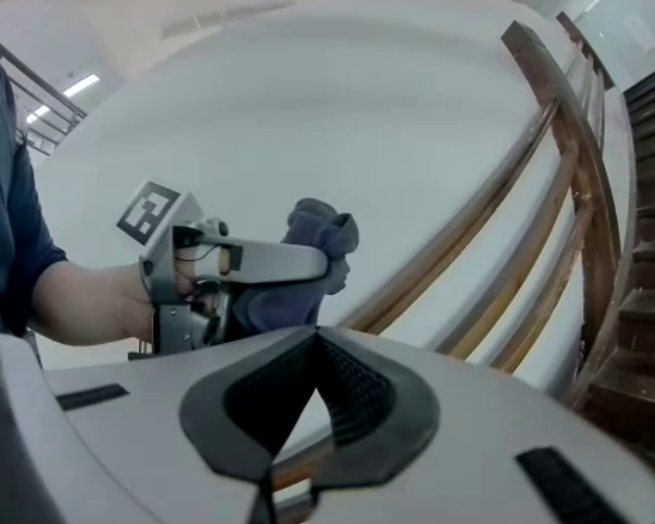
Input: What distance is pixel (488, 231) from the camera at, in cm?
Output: 49.8 centimetres
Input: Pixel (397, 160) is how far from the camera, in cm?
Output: 48.2 centimetres
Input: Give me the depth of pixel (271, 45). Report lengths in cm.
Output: 44.6 centimetres
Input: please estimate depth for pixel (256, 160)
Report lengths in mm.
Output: 450 millimetres
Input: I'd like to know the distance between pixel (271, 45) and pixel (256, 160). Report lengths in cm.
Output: 42.9 centimetres
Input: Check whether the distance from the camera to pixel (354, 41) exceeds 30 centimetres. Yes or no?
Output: yes
